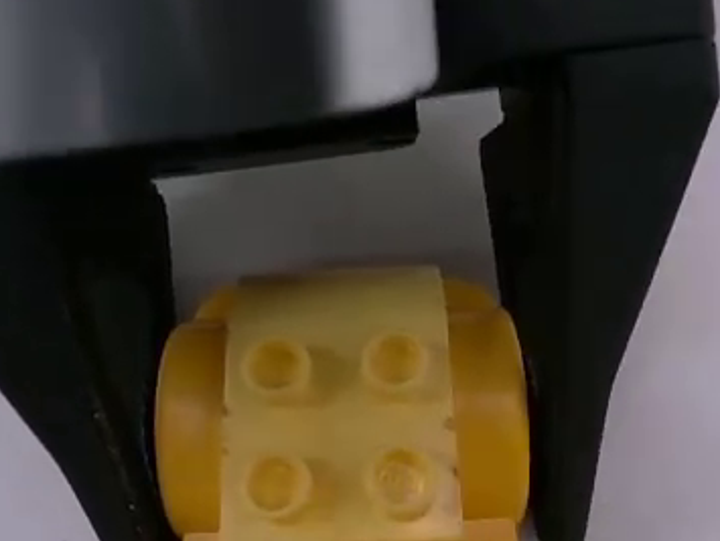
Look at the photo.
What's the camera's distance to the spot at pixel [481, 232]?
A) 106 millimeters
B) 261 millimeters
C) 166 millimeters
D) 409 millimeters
C) 166 millimeters
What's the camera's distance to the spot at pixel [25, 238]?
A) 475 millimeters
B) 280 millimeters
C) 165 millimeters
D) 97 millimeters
D) 97 millimeters
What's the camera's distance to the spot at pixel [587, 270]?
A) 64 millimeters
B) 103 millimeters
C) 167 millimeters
B) 103 millimeters
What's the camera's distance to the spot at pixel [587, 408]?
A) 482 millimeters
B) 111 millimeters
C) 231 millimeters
B) 111 millimeters
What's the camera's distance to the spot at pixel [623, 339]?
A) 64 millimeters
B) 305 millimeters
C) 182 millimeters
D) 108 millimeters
D) 108 millimeters
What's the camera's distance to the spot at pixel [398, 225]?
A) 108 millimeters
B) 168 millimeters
B) 168 millimeters
